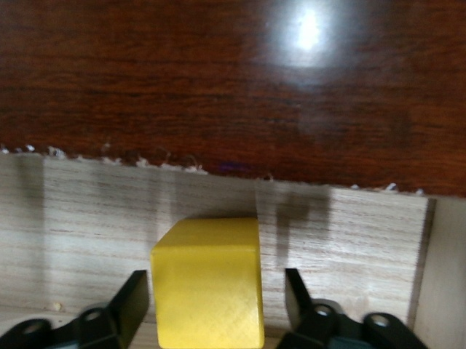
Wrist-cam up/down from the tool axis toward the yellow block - up
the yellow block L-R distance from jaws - 0.2 centimetres left
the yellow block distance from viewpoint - 12.6 centimetres
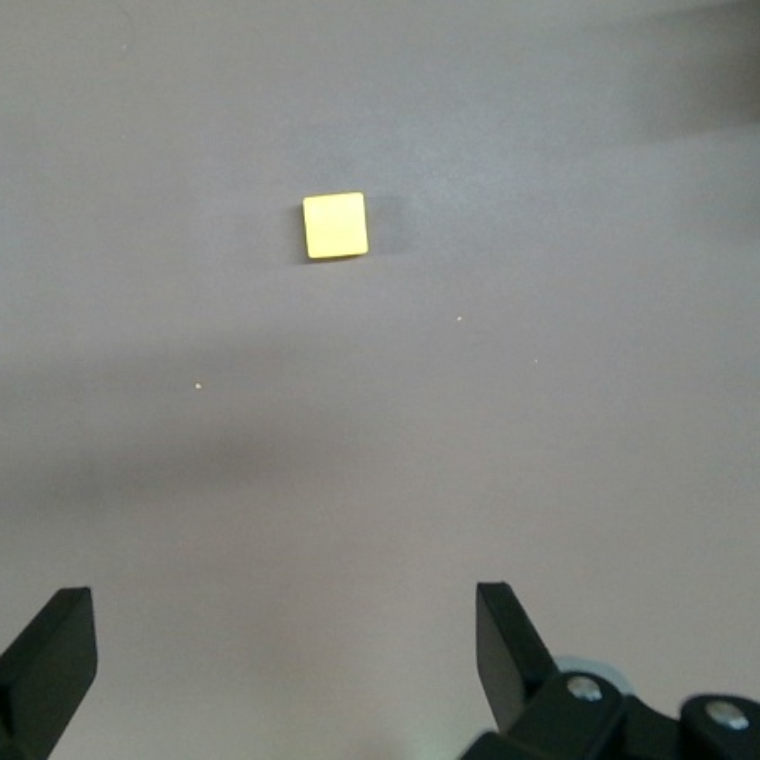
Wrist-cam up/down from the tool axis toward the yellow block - up
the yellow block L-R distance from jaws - 1.8 centimetres right
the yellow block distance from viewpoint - 52.2 centimetres
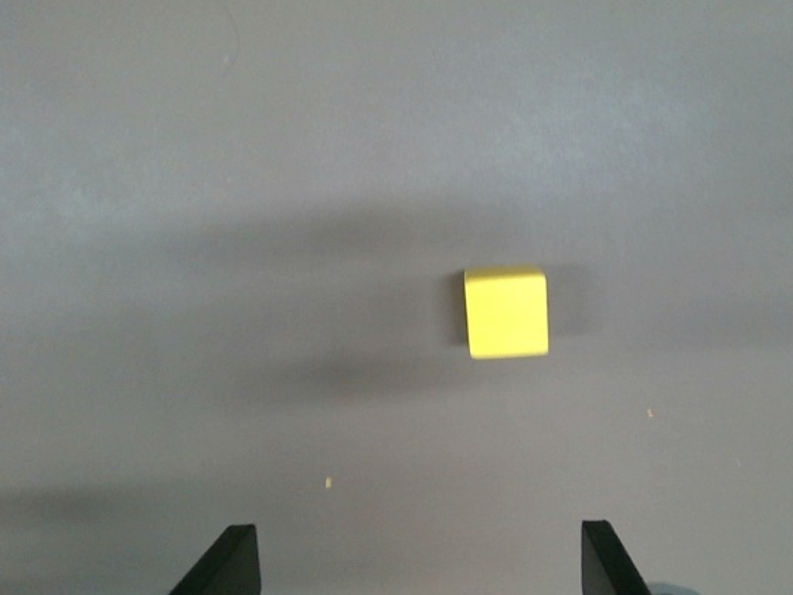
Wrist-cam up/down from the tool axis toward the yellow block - up
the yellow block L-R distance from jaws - 4.1 centimetres right
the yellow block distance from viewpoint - 32.6 centimetres
